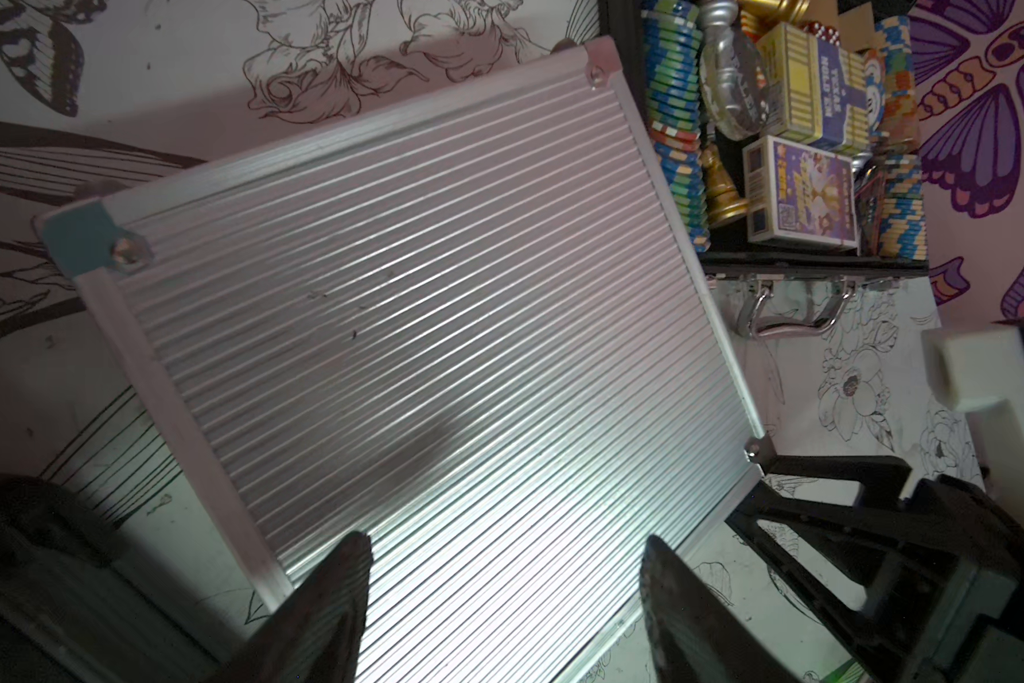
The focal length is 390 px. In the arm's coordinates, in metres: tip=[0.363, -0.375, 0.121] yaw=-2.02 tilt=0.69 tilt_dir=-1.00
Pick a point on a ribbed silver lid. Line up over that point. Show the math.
Ribbed silver lid: pixel (421, 334)
Where the gripper would land: (458, 504)
Offset right in the picture ≈ -0.014 m
Offset up in the picture ≈ 0.055 m
Picture right, in the arm's axes = (cos(yaw), sin(yaw)) = (cos(-2.02), sin(-2.02)) = (-0.434, -0.901)
Picture up, in the arm's axes = (-sin(yaw), cos(yaw)) = (0.901, -0.434)
Move = offset right × picture right + offset up × picture up = -0.014 × (-0.434, -0.901) + 0.055 × (0.901, -0.434) = (0.056, -0.011) m
Goal = tip + move = (0.363, -0.375) + (0.056, -0.011) = (0.419, -0.386) m
Length of the move = √(0.056² + (-0.011)²) = 0.057 m
Lined up before the move (within 0.02 m)? 0.057 ≥ 0.02, so no
